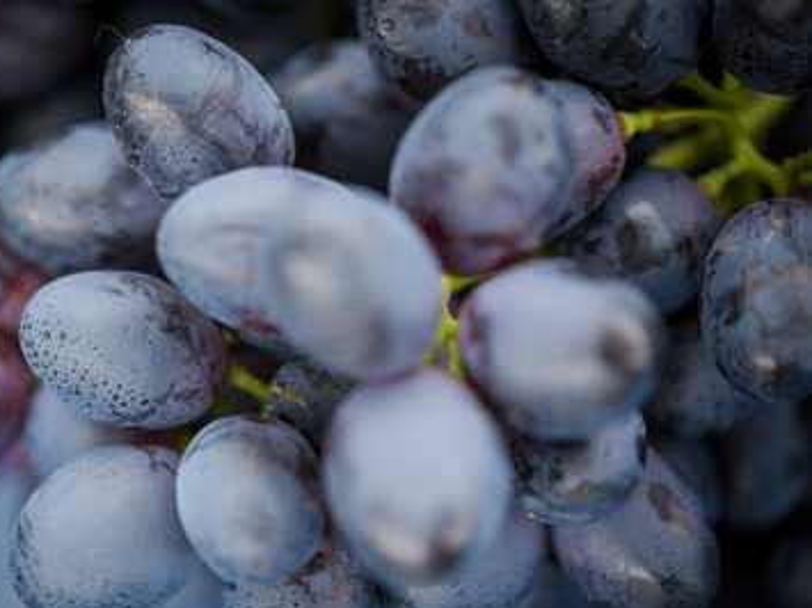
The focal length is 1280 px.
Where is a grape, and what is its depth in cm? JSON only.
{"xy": [415, 478], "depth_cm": 13.2}
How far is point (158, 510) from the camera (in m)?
0.17
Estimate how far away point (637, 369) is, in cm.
13.5
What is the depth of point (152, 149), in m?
0.17
